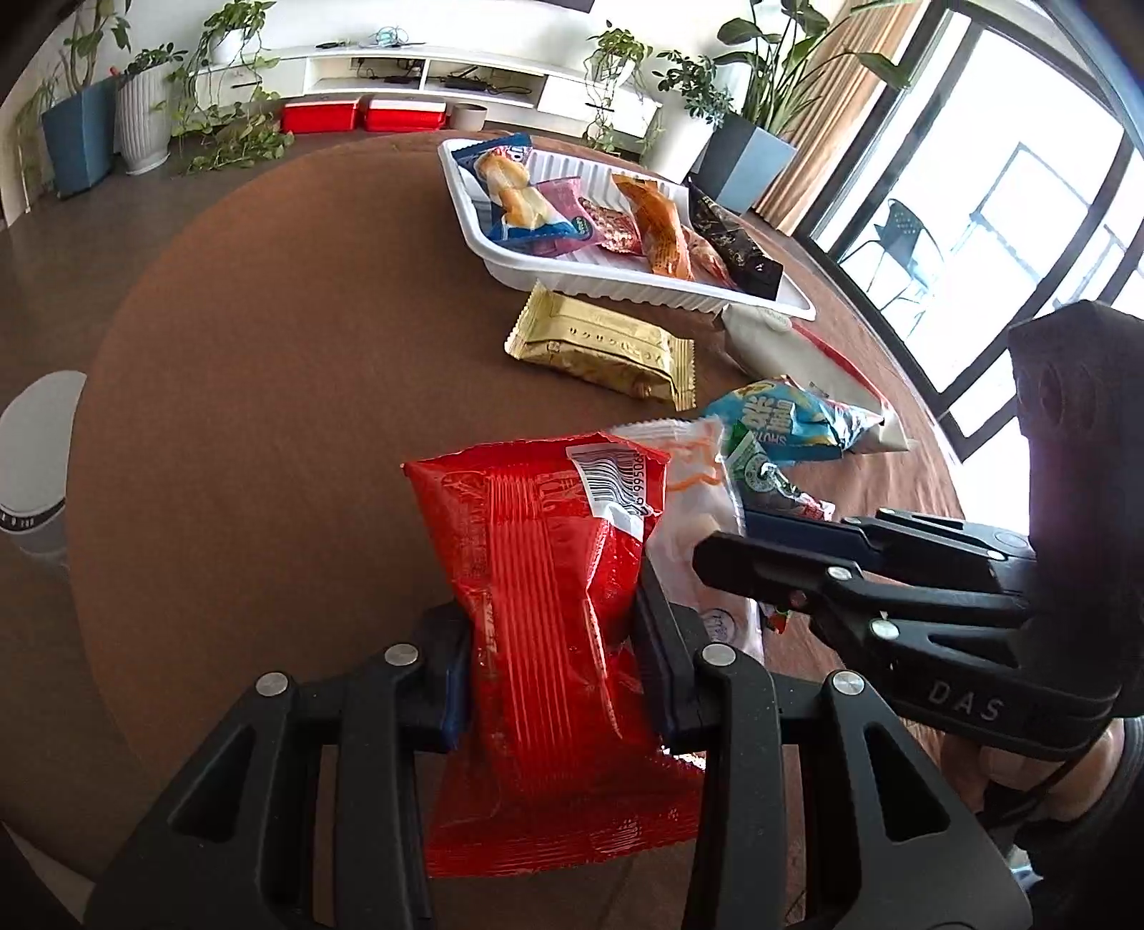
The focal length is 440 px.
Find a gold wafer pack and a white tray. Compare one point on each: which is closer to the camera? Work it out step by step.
Gold wafer pack: pixel (621, 353), depth ≈ 22.3 cm
White tray: pixel (598, 272), depth ≈ 25.2 cm
Compare the depths: 22.3 < 25.2
Closer: gold wafer pack
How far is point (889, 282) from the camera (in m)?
2.271
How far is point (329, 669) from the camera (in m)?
0.123
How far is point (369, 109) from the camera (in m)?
1.544
